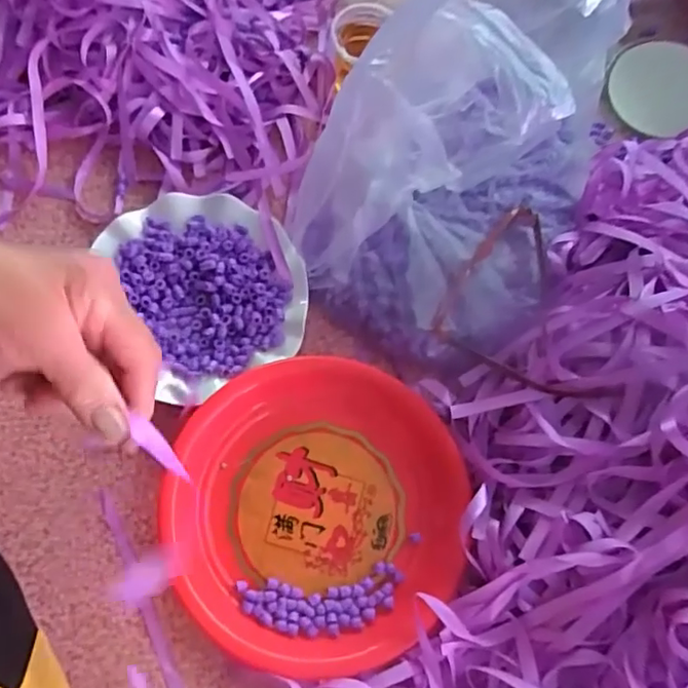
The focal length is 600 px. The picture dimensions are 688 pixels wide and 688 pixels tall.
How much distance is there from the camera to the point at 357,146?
17.79 inches

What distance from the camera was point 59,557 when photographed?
0.44m

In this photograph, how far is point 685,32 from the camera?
25.02 inches

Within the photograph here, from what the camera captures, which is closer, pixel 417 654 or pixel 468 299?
pixel 417 654

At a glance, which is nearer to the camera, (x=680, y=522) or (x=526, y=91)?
(x=680, y=522)

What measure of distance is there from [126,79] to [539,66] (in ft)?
1.16

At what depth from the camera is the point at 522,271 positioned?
0.51 meters

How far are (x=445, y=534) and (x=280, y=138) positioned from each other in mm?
393

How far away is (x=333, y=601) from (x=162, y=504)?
0.15 metres

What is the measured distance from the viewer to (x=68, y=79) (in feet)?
1.78

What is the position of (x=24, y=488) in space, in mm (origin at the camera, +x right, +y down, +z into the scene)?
(-253, 114, 452)

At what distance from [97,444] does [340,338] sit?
0.22 m

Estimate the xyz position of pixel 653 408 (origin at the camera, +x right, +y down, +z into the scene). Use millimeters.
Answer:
(213, 45, 426)

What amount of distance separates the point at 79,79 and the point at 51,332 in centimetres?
38.4

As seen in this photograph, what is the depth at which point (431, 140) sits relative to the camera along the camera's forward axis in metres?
0.44

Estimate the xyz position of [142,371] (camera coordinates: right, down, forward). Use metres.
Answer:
(-0.099, 0.014, 0.288)

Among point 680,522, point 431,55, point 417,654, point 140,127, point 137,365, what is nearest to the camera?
point 137,365

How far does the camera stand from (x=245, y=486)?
465 millimetres

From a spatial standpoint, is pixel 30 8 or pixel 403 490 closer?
pixel 403 490

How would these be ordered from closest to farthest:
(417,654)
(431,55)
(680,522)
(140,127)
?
(680,522)
(417,654)
(431,55)
(140,127)

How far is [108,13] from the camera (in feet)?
1.79

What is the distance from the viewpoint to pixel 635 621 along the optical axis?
0.40 meters

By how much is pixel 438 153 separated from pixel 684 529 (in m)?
0.30
